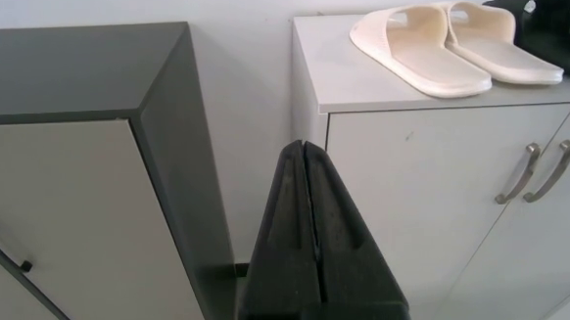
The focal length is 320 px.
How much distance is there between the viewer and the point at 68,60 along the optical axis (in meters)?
0.357

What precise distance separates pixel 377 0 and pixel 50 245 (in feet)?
1.790

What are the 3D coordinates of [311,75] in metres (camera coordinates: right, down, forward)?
(0.025, -0.079, 0.304)

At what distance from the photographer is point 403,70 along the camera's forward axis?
28.7cm

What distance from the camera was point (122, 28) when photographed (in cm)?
43.6

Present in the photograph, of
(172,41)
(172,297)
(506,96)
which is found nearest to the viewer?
(506,96)

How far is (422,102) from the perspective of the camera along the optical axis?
0.878ft

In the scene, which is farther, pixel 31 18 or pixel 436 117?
pixel 31 18

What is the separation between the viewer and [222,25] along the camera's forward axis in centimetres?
46.6

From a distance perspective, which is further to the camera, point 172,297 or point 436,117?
point 172,297

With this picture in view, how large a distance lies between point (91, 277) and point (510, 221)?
1.899 ft

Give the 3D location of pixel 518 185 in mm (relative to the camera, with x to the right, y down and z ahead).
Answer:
(238, 26, 330)

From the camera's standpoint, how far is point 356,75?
0.988 ft

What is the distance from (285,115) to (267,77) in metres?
0.083

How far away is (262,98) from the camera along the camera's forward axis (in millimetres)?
553

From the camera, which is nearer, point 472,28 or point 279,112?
point 472,28

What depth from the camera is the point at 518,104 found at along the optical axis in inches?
10.81

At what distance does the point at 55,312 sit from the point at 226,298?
0.365m

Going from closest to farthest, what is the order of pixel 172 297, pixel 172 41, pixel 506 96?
pixel 506 96
pixel 172 41
pixel 172 297

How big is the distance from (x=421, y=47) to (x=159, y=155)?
282 mm

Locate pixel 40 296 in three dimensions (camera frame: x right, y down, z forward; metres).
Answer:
(-0.380, 0.212, 0.481)

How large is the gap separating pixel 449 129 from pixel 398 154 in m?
0.048

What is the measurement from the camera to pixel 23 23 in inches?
17.89
